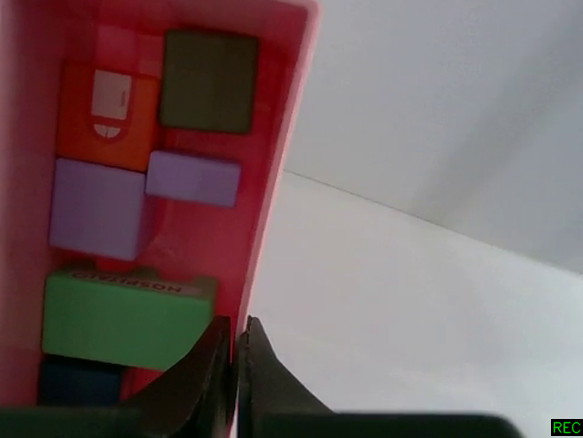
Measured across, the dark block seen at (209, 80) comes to 28 mm.
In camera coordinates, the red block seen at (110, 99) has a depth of 145 mm.
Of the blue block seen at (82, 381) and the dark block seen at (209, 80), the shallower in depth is the dark block.
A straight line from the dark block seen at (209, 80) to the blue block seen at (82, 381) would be 111 mm long.
